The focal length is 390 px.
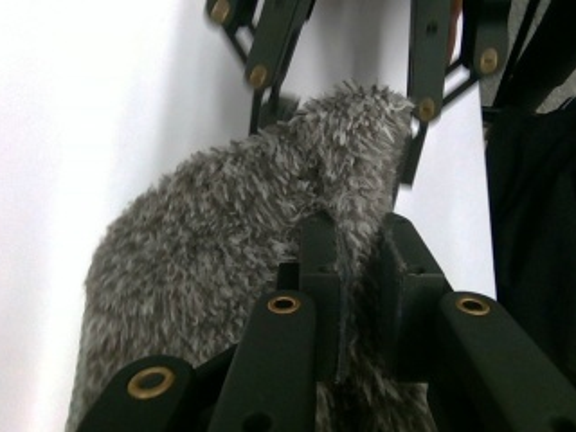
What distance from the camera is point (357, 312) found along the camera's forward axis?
81 millimetres

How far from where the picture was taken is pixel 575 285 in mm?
235

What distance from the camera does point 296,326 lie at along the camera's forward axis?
2.41 inches

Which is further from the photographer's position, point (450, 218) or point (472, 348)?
point (450, 218)

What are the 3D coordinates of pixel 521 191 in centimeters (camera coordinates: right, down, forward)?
(18.2, -1.9, 29.1)

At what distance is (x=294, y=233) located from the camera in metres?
0.091

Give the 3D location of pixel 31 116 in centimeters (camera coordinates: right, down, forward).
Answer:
(-12.5, -4.9, 20.0)

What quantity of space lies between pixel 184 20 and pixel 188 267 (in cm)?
16.9

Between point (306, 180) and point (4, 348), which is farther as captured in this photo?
point (4, 348)

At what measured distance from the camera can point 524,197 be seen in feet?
0.934

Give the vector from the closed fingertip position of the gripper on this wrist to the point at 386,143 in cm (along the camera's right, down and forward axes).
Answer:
(0.5, -2.5, -2.2)

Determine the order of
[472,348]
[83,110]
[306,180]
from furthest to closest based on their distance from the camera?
[83,110], [306,180], [472,348]

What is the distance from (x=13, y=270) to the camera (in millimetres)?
184

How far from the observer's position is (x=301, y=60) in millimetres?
209

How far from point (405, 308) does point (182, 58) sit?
0.187 metres

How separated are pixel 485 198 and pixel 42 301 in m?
0.216

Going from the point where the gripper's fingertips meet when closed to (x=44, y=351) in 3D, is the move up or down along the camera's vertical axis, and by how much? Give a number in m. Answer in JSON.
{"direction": "down", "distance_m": 0.051}

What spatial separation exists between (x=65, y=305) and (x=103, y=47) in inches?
5.11

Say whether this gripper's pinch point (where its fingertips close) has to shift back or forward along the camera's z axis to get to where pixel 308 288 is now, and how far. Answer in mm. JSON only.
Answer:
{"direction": "back", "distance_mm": 41}

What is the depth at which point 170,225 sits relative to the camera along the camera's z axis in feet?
0.334

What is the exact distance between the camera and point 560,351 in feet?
0.753

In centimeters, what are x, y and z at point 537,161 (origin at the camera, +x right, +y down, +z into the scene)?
(20.5, -4.5, 30.5)

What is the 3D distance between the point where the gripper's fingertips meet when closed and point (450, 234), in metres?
0.101

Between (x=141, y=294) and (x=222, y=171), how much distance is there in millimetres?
36

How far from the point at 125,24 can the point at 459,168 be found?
0.630ft

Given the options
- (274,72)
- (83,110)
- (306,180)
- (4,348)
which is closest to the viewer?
(306,180)

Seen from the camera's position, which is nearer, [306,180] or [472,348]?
[472,348]
